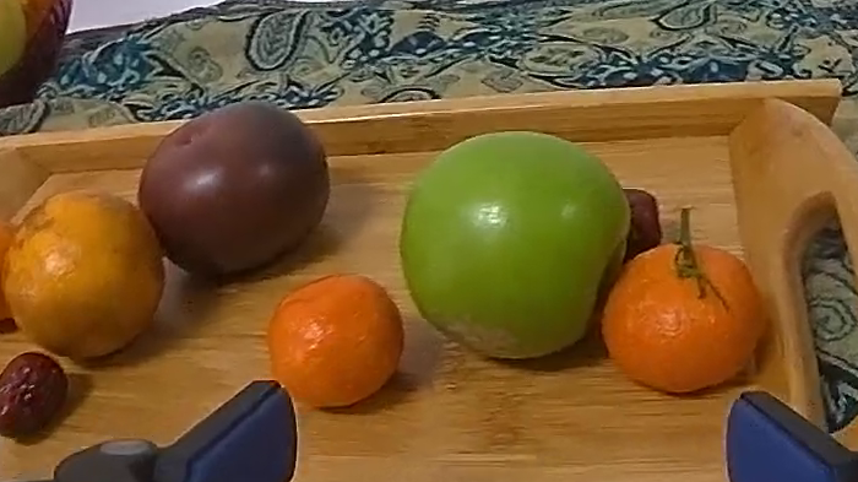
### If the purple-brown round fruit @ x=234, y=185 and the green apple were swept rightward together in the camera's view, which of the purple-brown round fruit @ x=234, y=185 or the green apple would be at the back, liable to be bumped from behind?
The purple-brown round fruit.

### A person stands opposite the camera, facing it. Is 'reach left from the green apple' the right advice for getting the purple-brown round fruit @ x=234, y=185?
No.

